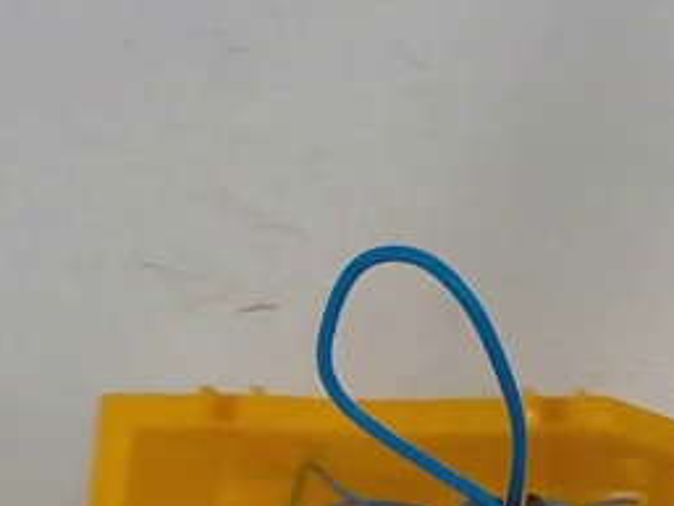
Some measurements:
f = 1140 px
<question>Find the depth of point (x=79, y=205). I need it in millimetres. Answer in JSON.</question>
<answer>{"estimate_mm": 442}</answer>
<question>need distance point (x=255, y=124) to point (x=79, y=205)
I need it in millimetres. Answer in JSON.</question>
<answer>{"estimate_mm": 70}</answer>
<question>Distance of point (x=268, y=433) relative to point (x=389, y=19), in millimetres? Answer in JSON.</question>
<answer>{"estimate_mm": 190}</answer>
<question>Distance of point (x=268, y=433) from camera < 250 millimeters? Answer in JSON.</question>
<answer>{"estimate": false}</answer>
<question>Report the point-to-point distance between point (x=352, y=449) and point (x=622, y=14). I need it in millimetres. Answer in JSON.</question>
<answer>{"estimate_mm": 199}</answer>
